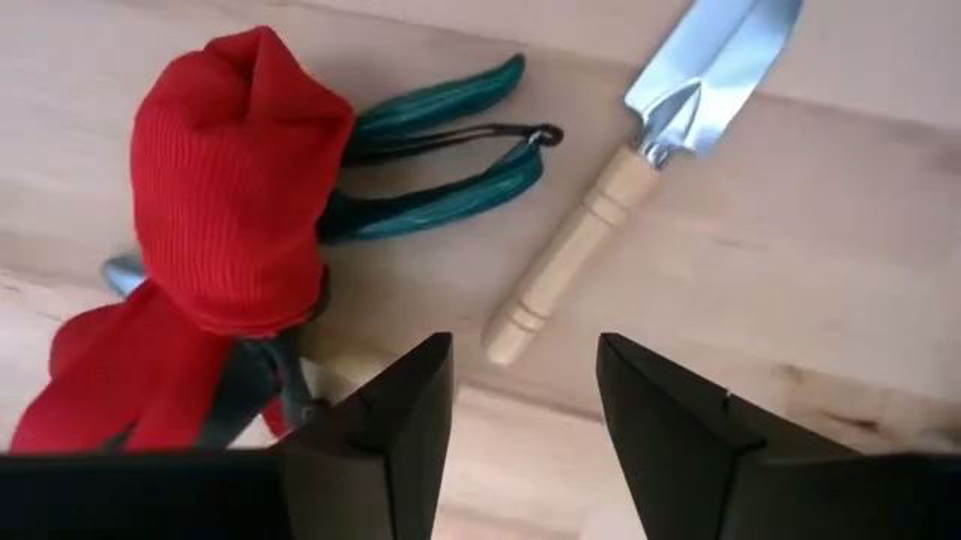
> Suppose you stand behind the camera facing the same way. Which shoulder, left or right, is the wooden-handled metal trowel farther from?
left
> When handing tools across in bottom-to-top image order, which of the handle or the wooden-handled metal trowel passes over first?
the handle
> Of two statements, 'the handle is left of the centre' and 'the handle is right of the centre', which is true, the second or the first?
the second
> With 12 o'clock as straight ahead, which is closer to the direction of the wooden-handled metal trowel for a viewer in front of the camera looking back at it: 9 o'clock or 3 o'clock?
9 o'clock
